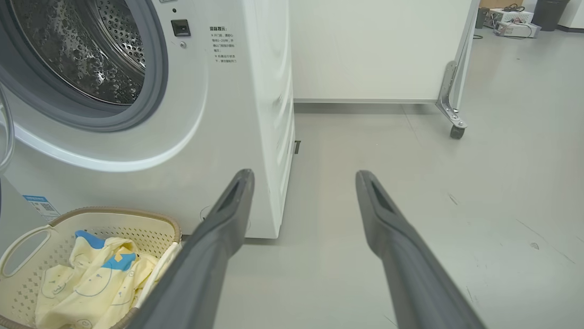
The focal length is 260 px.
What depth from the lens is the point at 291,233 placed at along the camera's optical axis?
23.75 inches

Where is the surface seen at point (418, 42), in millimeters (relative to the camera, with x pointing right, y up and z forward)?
(414, 398, 835)

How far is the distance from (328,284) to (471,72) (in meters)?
1.431

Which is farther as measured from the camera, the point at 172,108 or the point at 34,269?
the point at 34,269

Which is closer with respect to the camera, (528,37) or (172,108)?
(172,108)

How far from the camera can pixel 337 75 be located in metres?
0.927

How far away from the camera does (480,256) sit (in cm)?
53.8

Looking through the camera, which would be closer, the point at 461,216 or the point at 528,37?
the point at 461,216

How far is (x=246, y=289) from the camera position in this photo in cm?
50.8

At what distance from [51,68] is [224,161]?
34.3 centimetres

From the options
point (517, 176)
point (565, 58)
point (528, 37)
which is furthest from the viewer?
point (528, 37)

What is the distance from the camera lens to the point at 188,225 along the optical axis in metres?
0.546

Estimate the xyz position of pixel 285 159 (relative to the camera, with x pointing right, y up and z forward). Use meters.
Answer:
(-0.015, 0.012, 0.666)

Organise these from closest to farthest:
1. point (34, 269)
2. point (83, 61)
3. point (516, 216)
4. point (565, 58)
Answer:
point (34, 269), point (83, 61), point (516, 216), point (565, 58)

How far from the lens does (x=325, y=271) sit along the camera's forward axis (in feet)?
1.738

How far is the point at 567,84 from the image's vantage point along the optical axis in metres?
1.210

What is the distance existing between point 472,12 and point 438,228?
67.5cm

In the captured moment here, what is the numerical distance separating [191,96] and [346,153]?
1.849ft

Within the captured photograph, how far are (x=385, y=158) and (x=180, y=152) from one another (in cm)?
60.4

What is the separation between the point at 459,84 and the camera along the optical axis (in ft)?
3.016

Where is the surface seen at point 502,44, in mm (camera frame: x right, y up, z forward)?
(1506, 853, 1795)

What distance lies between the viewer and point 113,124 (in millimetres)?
416

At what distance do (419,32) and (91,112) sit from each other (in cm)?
90.0
